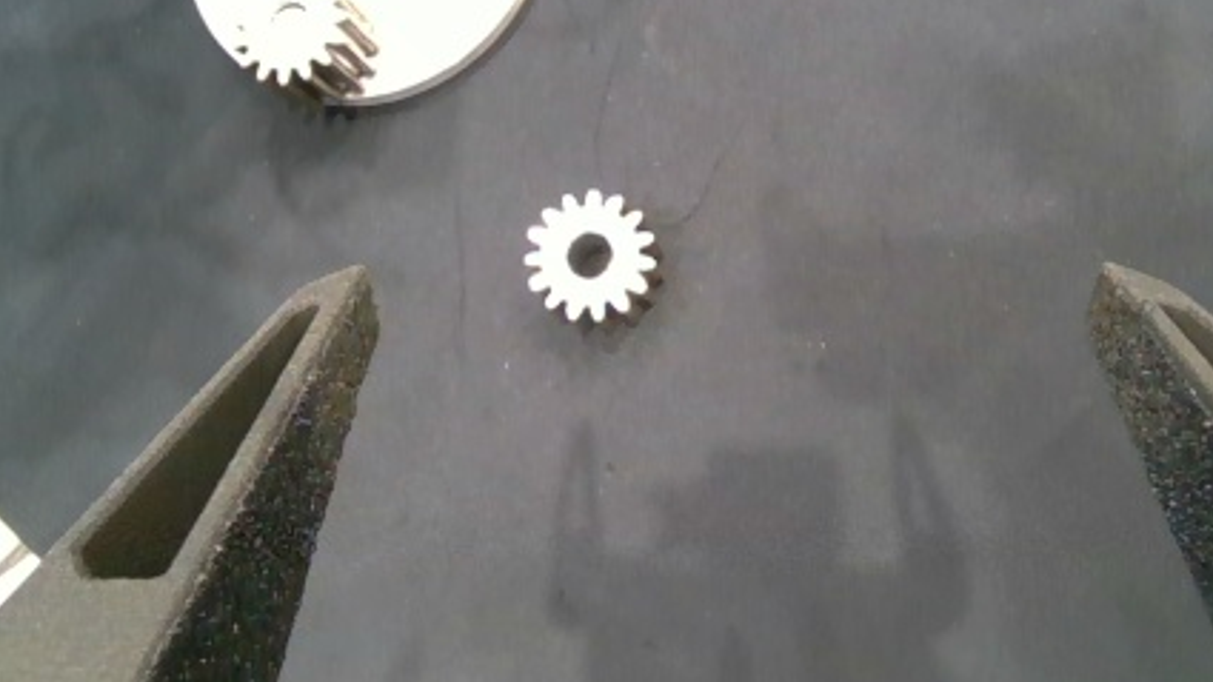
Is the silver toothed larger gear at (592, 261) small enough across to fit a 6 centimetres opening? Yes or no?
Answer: Yes.
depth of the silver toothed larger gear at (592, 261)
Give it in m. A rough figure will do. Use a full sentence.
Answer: Seen from the camera, the silver toothed larger gear at (592, 261) lies at a depth of 0.30 metres.
